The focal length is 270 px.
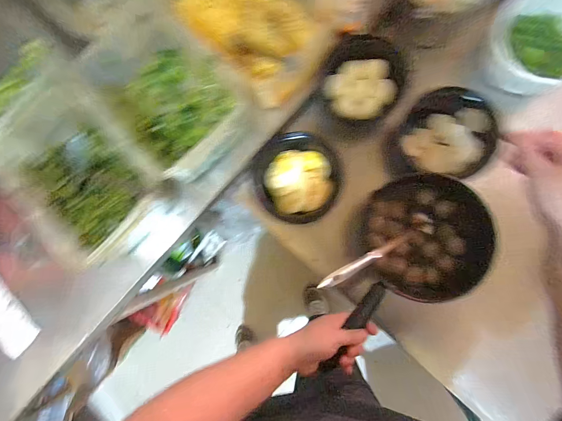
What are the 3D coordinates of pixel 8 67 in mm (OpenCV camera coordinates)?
(-587, -308, 579)

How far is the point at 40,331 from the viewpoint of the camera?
57.7 centimetres

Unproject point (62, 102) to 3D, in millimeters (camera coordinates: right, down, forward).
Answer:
(-468, -232, 578)

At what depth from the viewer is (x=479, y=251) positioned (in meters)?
0.440

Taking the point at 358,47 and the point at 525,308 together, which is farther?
the point at 358,47

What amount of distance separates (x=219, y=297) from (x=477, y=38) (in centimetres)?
130.4

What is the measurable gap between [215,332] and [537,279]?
125.7cm

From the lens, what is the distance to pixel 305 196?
519 mm

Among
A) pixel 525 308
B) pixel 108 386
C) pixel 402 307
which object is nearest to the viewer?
pixel 525 308

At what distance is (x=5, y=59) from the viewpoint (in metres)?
0.572

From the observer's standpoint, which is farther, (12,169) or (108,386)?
(108,386)

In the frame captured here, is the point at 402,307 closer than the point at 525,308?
No

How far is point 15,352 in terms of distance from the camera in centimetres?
56.6

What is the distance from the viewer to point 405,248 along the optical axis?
1.606 feet

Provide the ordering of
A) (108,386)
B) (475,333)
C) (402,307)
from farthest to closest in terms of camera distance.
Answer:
(108,386) > (402,307) > (475,333)

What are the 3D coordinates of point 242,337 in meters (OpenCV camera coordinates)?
(-0.176, 0.588, 1.247)

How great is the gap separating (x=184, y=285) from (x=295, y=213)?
0.693 m

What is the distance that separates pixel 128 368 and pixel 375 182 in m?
1.374

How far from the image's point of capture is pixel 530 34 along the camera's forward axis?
0.480m

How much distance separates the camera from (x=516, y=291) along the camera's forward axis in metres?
0.432

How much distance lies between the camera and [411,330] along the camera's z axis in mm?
663

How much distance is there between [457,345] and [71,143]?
902 mm

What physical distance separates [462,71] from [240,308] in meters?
1.212
